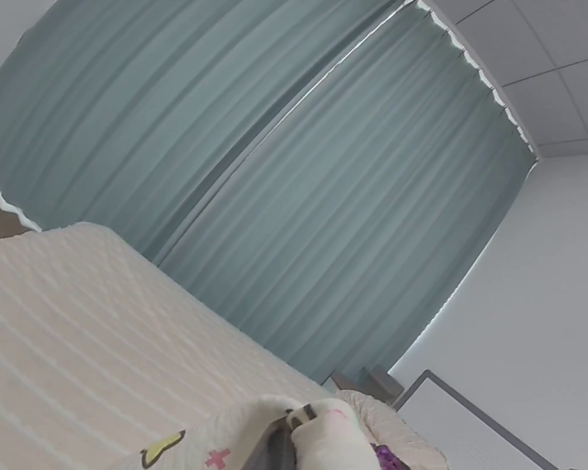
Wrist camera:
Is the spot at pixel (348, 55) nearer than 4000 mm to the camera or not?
yes
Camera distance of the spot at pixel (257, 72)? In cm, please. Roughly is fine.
166 cm.
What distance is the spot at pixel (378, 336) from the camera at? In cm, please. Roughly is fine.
202 cm, roughly.
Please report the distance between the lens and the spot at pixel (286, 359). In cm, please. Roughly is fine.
Roughly 185 cm from the viewpoint.
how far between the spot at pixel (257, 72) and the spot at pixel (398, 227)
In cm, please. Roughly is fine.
They're about 130 cm apart.
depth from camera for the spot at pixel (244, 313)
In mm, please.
The spot at pixel (244, 313) sits about 1766 mm away.
